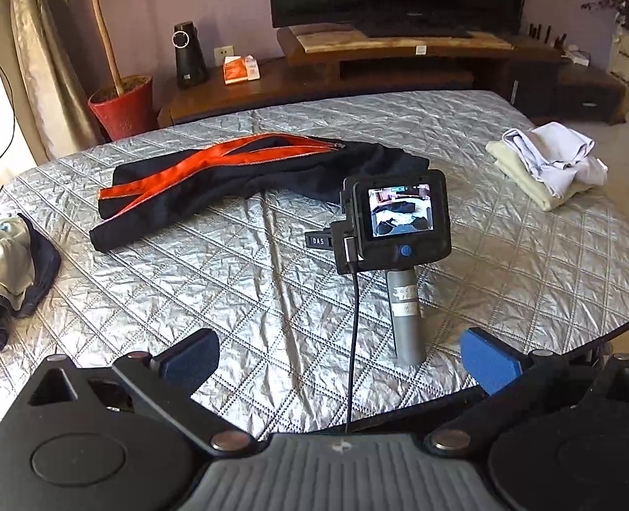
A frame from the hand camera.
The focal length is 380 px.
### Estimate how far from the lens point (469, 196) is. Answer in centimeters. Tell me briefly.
Looking through the camera, point (469, 196) is about 49.3 cm away.

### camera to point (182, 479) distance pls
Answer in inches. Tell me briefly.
The camera is separated from point (182, 479) by 2.0 in.

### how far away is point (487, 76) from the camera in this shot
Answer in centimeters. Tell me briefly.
Measured from the camera, point (487, 76) is 116.8 cm away.

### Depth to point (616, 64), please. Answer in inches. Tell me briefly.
The distance from the camera to point (616, 64) is 49.2 in.

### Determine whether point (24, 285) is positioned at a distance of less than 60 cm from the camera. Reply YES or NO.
YES

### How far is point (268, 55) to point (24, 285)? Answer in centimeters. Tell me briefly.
In the real scene, point (268, 55) and point (24, 285) are separated by 123.2 cm, point to point.

